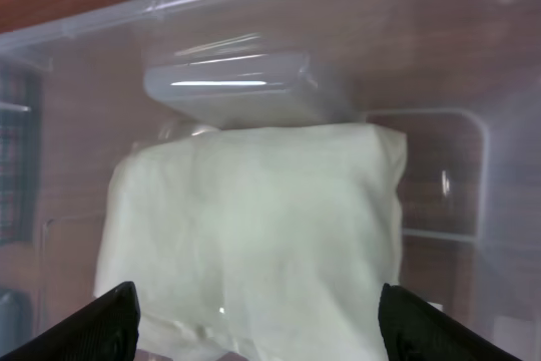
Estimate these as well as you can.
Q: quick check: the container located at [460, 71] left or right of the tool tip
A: Right.
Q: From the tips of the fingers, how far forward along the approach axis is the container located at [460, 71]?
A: 13.1 centimetres.
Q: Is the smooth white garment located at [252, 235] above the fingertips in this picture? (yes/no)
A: Yes.
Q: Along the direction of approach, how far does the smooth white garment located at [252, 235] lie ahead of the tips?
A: 6.6 centimetres.
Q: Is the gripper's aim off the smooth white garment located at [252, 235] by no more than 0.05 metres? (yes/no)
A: Yes.
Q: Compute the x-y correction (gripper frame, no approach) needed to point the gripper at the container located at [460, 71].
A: 11.5 centimetres to the right and 5.0 centimetres up.
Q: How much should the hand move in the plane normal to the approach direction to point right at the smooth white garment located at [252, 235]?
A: 0.7 centimetres to the left and 2.3 centimetres down.
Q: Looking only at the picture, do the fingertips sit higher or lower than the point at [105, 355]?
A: Higher.
